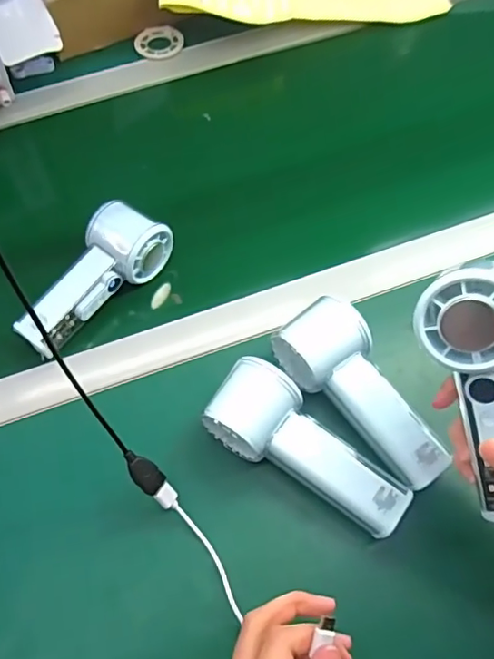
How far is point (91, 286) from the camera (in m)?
0.442
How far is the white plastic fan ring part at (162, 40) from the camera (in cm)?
64.5
